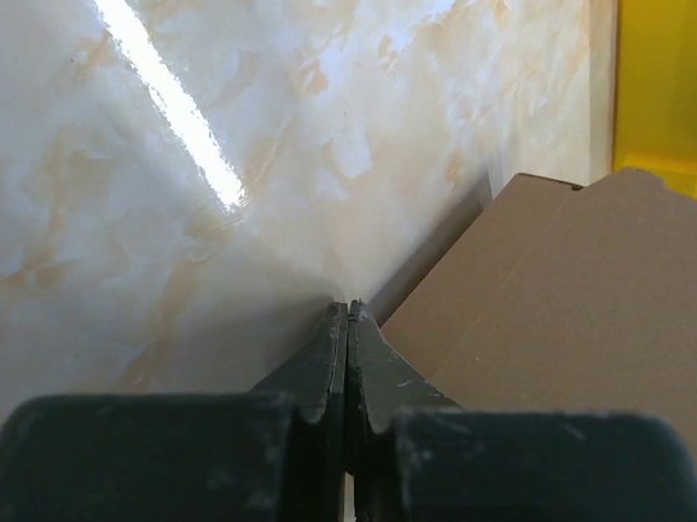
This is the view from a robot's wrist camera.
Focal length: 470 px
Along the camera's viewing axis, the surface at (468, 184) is 7 inches out.
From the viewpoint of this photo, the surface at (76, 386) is 4 inches away.
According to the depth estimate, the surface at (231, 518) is 1 inch from the camera.
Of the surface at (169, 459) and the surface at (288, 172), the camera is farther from the surface at (288, 172).
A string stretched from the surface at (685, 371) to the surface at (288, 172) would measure 5 inches.
